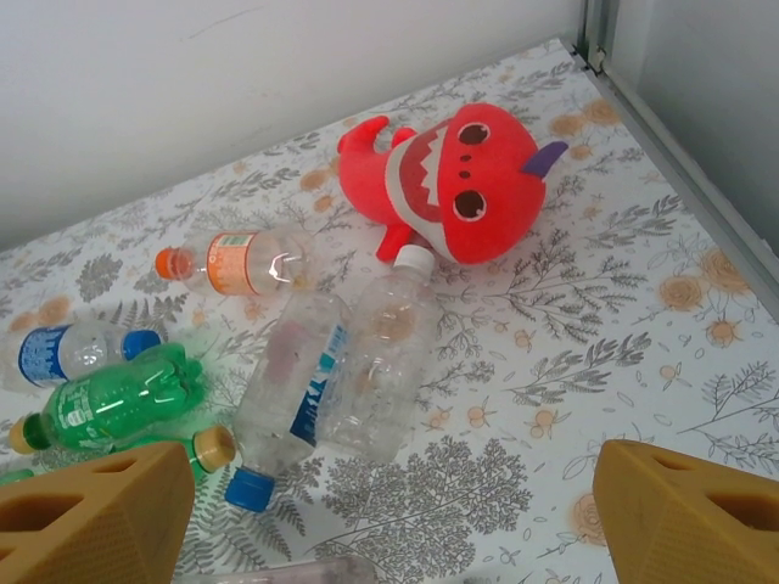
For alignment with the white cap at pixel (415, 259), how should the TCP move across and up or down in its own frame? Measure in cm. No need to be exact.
The sideways and vertical offset from the gripper's axis to the white cap at pixel (415, 259) is 2 cm right and 7 cm down.

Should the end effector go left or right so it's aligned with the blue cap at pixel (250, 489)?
Looks like left.

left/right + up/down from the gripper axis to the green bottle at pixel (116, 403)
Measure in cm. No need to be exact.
The in-plane displacement from the gripper axis to the green bottle at pixel (116, 403) amounts to 21 cm left and 17 cm down.

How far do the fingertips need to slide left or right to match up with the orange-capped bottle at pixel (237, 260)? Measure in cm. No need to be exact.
For the orange-capped bottle at pixel (237, 260): 13 cm left.

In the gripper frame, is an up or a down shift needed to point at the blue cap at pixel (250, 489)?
In the gripper's own frame, pointing straight at the blue cap at pixel (250, 489) requires the gripper to move down.

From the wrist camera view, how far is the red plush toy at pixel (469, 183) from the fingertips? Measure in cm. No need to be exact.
It's 28 cm.

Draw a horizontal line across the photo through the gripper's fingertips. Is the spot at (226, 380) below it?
No.

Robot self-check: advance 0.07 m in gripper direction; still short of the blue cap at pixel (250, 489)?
yes

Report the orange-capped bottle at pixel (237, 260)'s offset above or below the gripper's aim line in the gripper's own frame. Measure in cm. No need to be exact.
The up/down move of the end effector in its own frame that lines it up with the orange-capped bottle at pixel (237, 260) is 8 cm down.

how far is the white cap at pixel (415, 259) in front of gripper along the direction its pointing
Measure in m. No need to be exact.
About 0.28 m, forward only.

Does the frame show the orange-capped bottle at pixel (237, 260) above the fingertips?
Yes.

